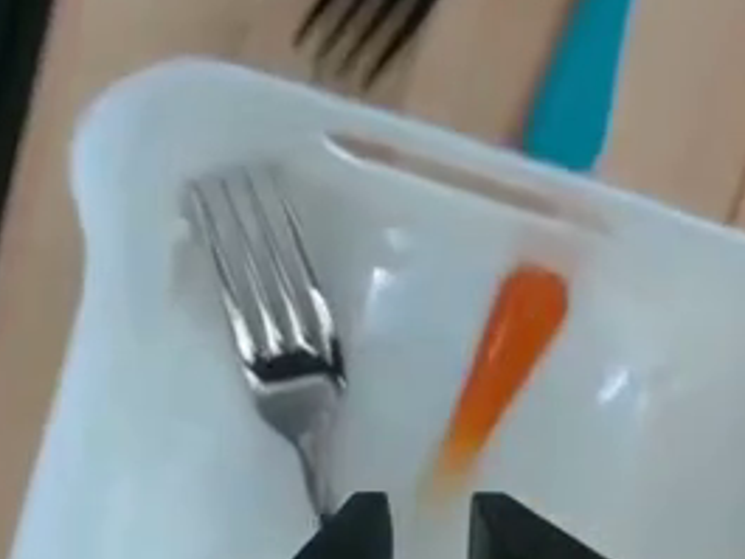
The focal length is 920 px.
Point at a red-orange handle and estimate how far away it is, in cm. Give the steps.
Pixel: (493, 360)
Opposite edges: (471, 467), (545, 267)
Apparent size = √((545 - 471)² + (467 - 267)²) = 213 px
Physical size ≈ 5.4 cm
Depth = focal length × physical size / apparent size = 920 × 5.4 / 213 = 23.3 cm
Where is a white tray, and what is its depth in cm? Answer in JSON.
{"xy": [707, 419], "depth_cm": 23.7}
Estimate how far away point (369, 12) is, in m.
0.235
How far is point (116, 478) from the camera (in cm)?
24.0
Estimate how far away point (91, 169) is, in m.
0.166
